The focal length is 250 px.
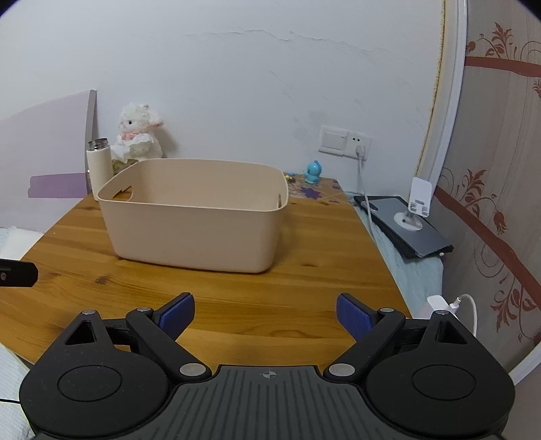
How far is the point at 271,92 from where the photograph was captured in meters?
0.665

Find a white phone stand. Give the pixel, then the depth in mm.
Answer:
(418,203), 615 mm

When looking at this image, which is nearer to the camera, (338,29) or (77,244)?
(77,244)

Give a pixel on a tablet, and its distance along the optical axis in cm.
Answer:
[424,240], 62.7 cm

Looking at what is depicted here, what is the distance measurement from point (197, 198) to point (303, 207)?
0.816ft

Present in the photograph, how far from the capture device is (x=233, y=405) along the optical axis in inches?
1.77

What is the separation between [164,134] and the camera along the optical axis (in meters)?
0.719

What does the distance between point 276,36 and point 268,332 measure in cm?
75.0

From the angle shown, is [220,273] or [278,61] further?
[278,61]

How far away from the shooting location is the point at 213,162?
470 mm

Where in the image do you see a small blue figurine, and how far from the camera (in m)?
[313,173], 0.726 m

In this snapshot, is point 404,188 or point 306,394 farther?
point 404,188

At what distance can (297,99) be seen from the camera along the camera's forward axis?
679 millimetres

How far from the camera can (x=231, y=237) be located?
332 millimetres

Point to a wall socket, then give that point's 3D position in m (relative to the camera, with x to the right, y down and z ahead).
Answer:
(345, 140), at (0.237, -0.309, 0.748)

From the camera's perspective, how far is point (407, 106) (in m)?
0.675

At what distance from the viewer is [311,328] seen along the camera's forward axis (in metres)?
0.310

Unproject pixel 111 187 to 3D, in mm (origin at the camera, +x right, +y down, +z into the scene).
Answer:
(-273, -85, 361)

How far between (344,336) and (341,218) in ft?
1.115

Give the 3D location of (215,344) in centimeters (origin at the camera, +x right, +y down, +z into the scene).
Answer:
(-6.6, 12.6, 27.5)

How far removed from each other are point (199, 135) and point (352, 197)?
0.542 metres
